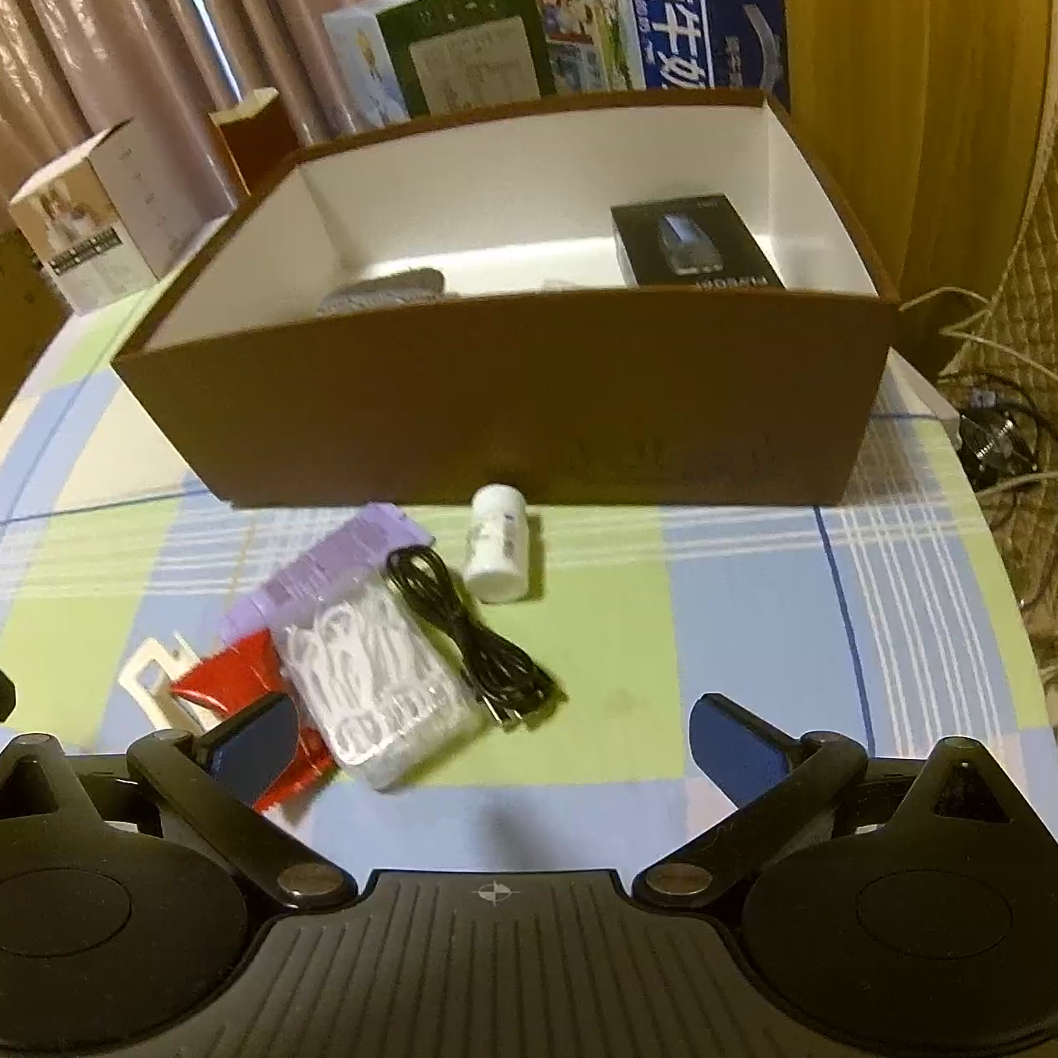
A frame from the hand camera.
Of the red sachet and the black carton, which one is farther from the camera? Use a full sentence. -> Of the two, the black carton and the red sachet, the farther is the black carton.
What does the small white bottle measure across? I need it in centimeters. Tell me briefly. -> The small white bottle is roughly 2.8 centimeters across.
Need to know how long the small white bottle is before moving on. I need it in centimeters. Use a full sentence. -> At its longest, the small white bottle measures roughly 5.4 centimeters.
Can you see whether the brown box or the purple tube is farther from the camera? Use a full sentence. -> Seen from the camera, of the brown box and the purple tube the further one is the purple tube.
